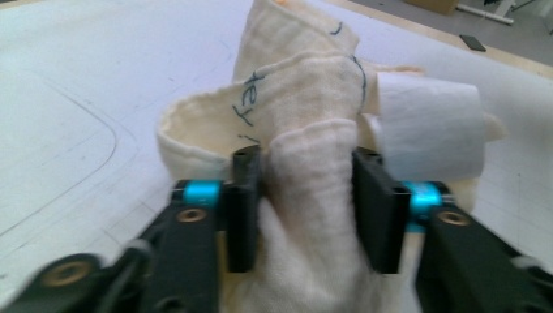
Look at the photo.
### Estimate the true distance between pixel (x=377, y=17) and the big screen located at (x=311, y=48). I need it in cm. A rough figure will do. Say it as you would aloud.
Not in view

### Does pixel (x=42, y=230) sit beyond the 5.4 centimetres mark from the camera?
Yes

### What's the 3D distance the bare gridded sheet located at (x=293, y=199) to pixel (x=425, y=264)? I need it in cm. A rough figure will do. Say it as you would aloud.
No bare gridded sheet in this image

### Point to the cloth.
(x=307, y=98)

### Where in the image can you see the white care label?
(x=425, y=134)

